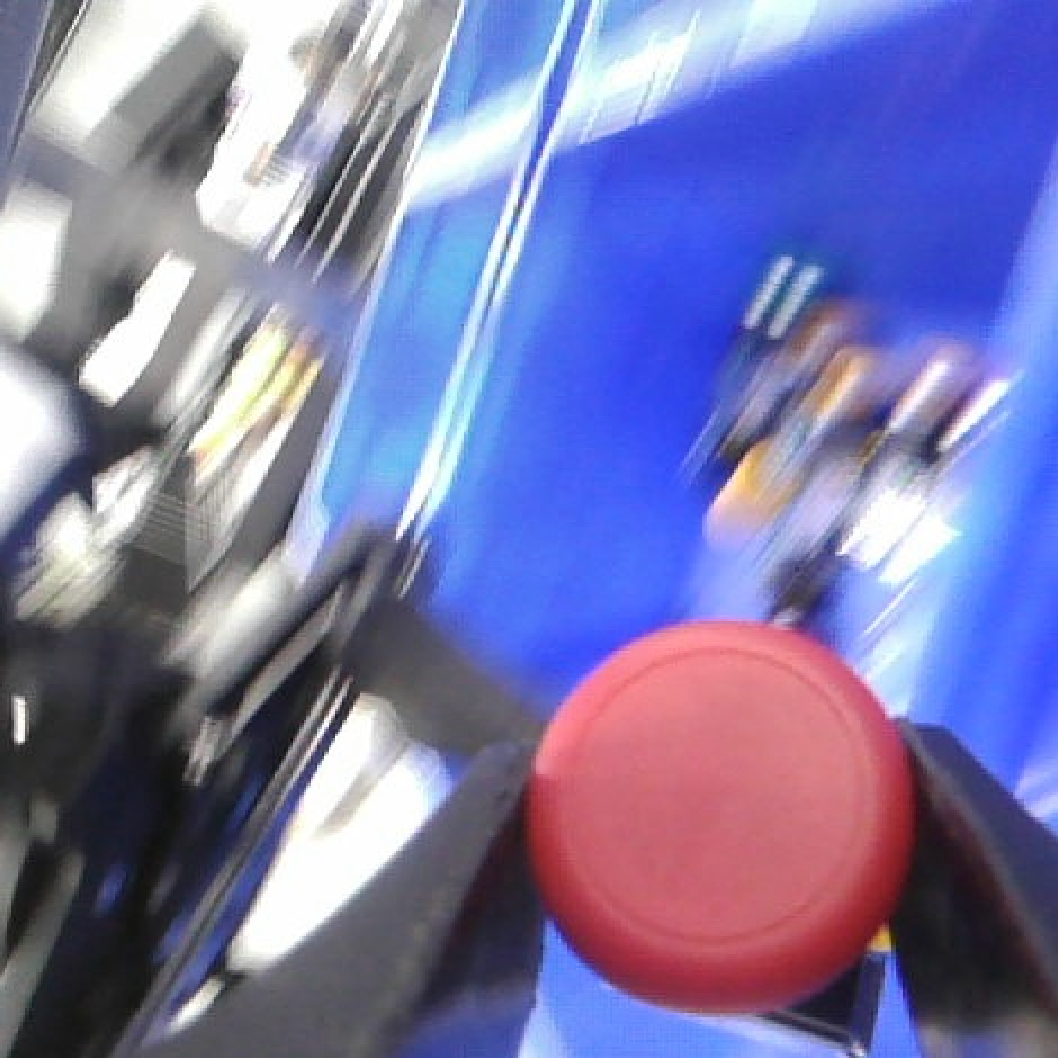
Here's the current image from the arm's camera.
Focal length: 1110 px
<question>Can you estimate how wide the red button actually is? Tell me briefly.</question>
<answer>roughly 1.4 inches</answer>
